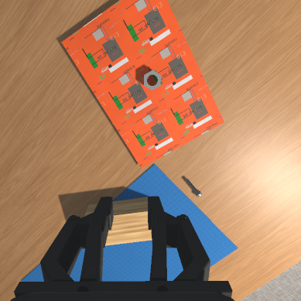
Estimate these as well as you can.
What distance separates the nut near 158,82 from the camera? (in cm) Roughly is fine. The depth is 35 centimeters.
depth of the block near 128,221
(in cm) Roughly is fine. It's 38 centimeters away.
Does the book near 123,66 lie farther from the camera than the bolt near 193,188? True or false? False.
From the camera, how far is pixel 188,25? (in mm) Somewhere near 349 millimeters.
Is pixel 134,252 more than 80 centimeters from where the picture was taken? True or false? False.
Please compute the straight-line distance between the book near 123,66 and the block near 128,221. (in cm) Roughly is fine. ~26 centimeters
